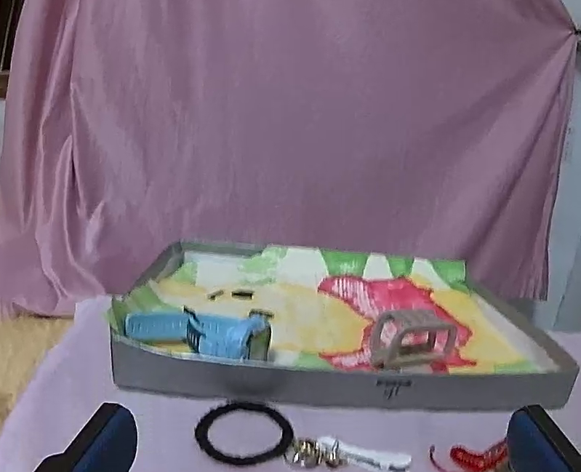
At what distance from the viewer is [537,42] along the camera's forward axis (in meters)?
1.09

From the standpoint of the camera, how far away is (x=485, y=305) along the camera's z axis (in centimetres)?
45.1

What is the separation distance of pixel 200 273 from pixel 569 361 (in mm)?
361

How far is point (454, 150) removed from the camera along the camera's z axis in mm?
1137

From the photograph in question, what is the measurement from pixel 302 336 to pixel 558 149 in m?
1.19

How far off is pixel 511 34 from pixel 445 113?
1.096 feet

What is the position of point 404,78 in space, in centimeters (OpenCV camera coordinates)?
(28.9, -41.6, 109.0)

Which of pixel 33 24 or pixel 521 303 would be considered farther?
pixel 521 303

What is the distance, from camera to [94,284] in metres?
0.80

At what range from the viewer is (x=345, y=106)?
3.571 feet

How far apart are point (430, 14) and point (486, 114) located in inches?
12.52

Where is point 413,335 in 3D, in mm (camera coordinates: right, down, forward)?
(98, 79, 343)

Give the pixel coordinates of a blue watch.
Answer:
(214, 334)

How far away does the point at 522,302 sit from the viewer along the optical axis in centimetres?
136.7

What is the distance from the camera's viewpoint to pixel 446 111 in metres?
1.11

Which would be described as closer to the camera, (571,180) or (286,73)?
(286,73)

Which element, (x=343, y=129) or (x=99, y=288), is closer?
(x=99, y=288)

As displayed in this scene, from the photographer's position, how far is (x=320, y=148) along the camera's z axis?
109.7 cm
